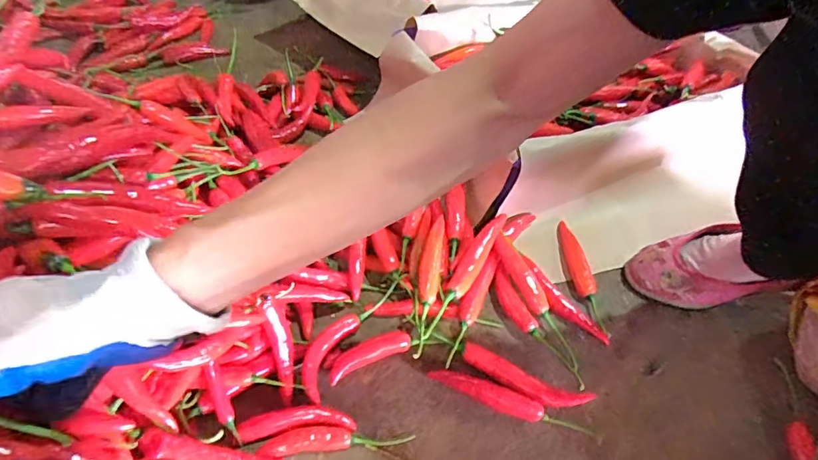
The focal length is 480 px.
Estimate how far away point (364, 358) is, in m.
0.496
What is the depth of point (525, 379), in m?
0.480
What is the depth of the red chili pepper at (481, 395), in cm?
48.6
